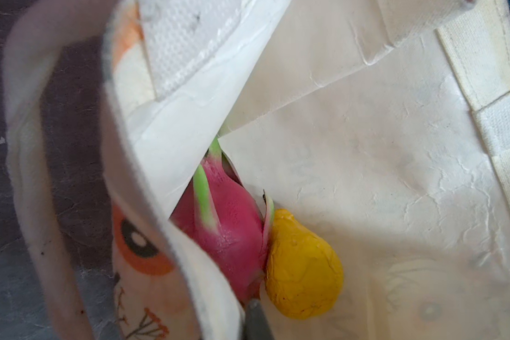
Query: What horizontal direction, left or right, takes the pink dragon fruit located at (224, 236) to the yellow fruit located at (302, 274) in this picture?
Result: Right.
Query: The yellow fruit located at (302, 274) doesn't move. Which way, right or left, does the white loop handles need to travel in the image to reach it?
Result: Right.
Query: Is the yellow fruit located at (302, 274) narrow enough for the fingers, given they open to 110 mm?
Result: Yes.
